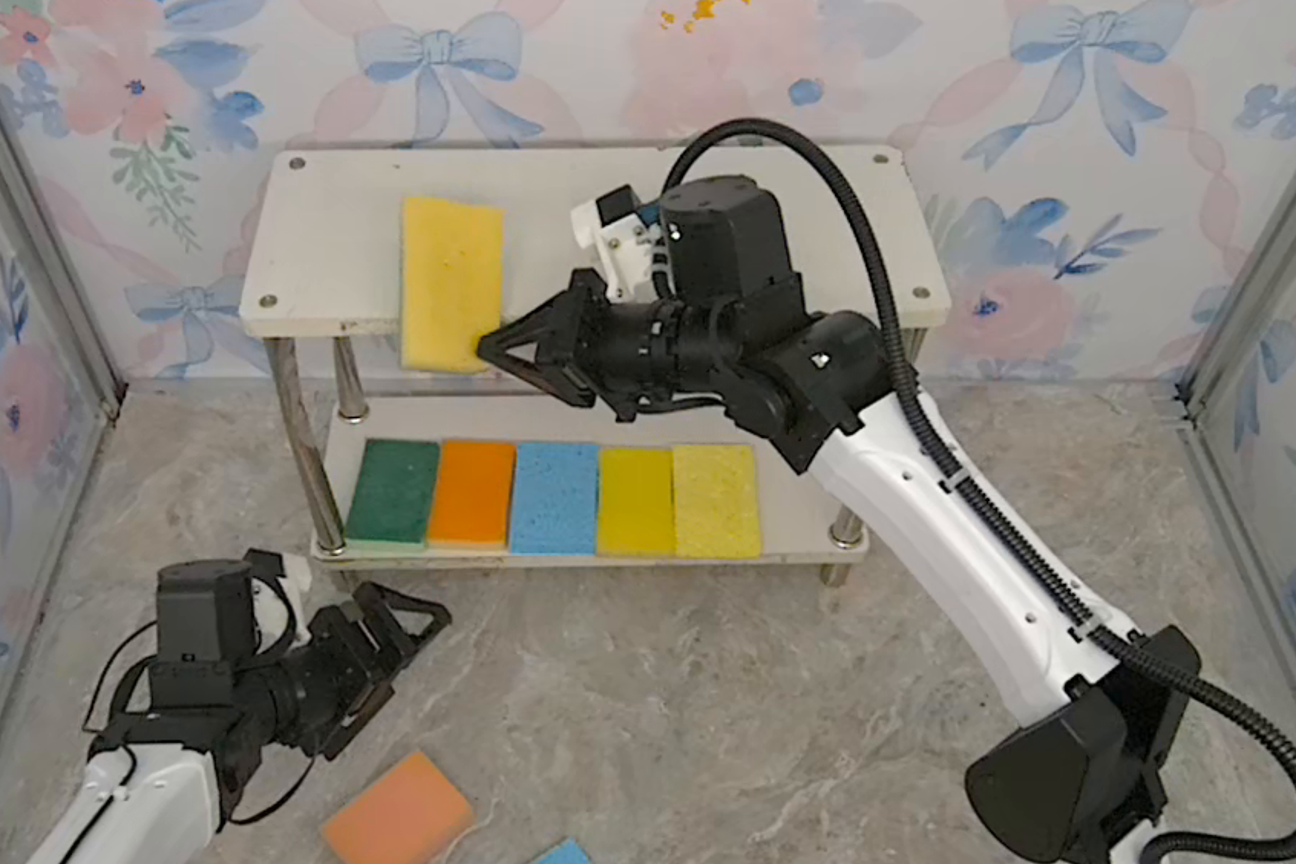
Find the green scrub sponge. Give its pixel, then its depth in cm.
(397, 480), 104.1 cm
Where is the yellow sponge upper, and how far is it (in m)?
(634, 487), 1.040 m
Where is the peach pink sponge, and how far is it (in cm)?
(394, 828), 90.9 cm
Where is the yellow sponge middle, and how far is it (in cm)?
(714, 483), 104.7 cm
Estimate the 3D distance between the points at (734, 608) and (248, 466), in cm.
51.1
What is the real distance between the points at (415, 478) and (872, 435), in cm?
53.9
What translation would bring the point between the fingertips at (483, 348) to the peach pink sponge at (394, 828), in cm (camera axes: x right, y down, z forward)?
-8.2, 36.3, 12.7
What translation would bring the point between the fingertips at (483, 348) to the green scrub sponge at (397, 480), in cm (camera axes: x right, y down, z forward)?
-10.2, 8.4, 25.9
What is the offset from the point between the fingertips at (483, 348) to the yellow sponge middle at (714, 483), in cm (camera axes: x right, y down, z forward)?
18.7, 8.7, 26.5
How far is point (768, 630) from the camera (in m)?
1.041
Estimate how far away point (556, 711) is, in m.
0.991
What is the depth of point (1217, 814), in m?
0.931
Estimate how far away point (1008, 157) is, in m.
1.059
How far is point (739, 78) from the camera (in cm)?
100.3
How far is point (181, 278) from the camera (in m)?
1.157
